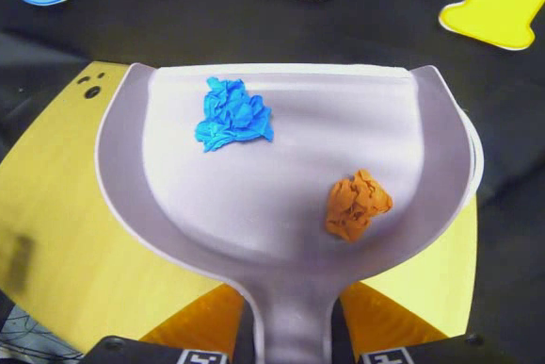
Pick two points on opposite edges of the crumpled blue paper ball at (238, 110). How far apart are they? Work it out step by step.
Real size ≈ 3.9 cm
Edges: (203, 115), (268, 107)
Size in the image = √((268 - 203)² + (115 - 107)²) = 65 px
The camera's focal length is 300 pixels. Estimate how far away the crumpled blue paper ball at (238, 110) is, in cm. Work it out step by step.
Distance = focal length × real size / size in the image = 300 × 3.9 / 65 = 18.0 cm
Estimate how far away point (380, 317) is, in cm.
8.7
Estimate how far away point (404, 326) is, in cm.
7.9
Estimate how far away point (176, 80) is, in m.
0.18
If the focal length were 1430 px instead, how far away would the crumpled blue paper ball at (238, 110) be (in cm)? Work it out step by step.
Distance = focal length × real size / size in the image = 1430 × 3.9 / 65 = 85.8 cm
